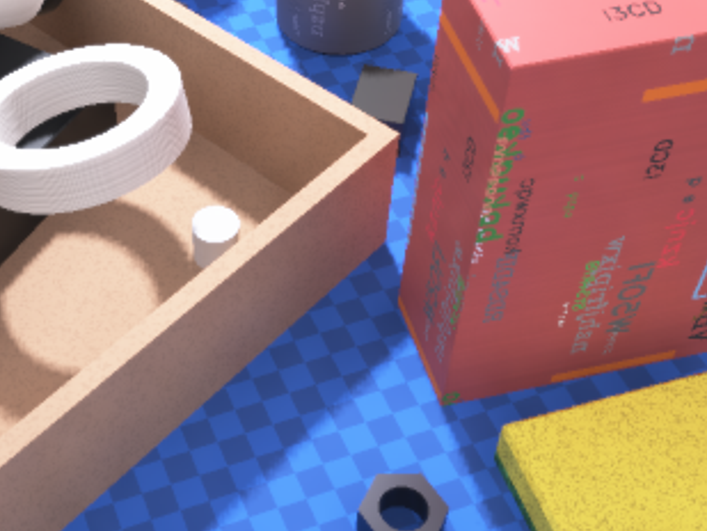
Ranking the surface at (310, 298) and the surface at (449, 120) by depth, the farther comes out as the surface at (310, 298).
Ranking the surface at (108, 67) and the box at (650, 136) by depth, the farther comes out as the surface at (108, 67).
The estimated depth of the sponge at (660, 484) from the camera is 513 mm.
